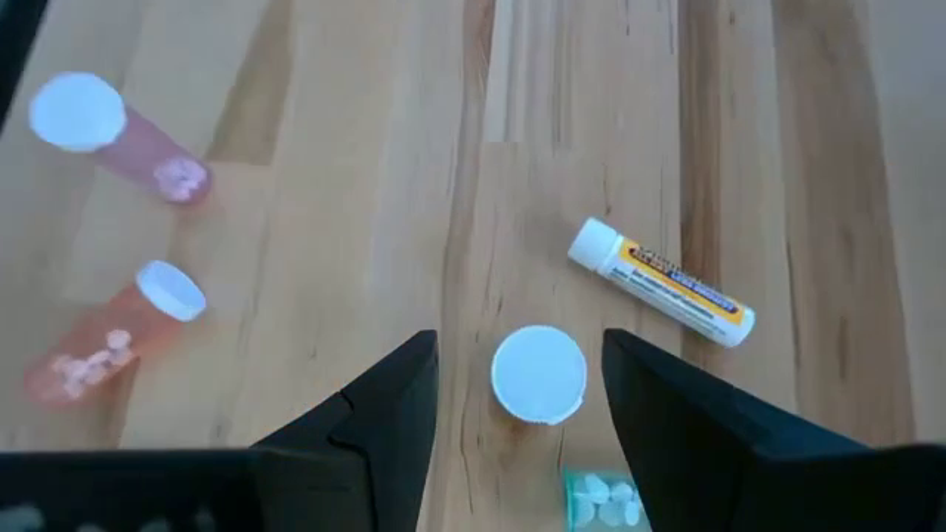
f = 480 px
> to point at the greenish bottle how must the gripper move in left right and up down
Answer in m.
0.034 m to the right, 0.086 m down
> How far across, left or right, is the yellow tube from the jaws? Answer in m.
0.058 m to the right
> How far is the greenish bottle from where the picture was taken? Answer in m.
~0.174 m
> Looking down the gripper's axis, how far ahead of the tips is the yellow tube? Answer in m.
~0.070 m
